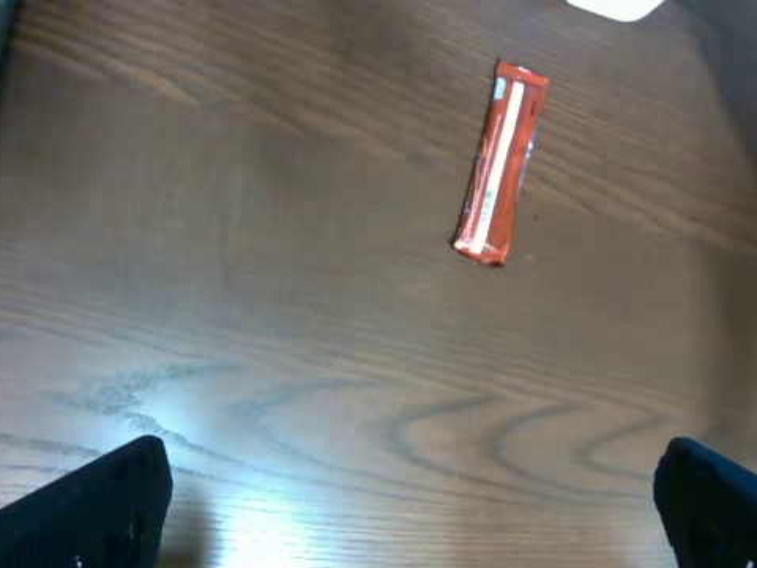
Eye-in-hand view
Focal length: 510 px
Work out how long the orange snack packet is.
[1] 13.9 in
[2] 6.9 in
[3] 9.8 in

[2]

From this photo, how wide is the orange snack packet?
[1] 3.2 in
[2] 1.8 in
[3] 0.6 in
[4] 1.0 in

[2]

